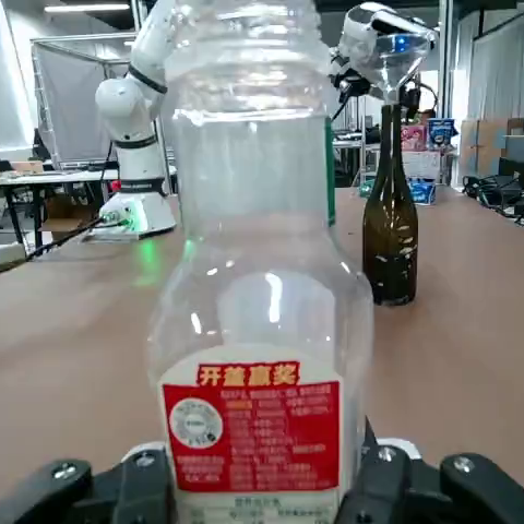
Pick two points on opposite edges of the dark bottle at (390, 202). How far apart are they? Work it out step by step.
Actual size ≈ 29.2 cm
Opposite edges: (390, 105), (390, 305)
Size in the image = 305 - 105 = 200 px
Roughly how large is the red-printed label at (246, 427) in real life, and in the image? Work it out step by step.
Actual size ≈ 3.9 cm
Opposite edges: (169, 429), (337, 425)
Size in the image = sqrt((337 - 169)^2 + (429 - 425)^2) = 168 px
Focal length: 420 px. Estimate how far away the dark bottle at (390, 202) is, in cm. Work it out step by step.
Depth = focal length * actual size / size in the image = 420 * 29.2 / 200 = 61.3 cm
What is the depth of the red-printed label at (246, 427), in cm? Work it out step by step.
Depth = focal length * actual size / size in the image = 420 * 3.9 / 168 = 9.8 cm
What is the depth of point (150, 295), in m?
0.735
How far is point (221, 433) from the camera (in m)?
0.096
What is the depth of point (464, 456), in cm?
10.2
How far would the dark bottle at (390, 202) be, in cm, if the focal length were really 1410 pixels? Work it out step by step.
Depth = focal length * actual size / size in the image = 1410 * 29.2 / 200 = 205.9 cm
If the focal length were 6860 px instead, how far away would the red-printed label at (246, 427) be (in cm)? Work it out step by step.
Depth = focal length * actual size / size in the image = 6860 * 3.9 / 168 = 159.2 cm
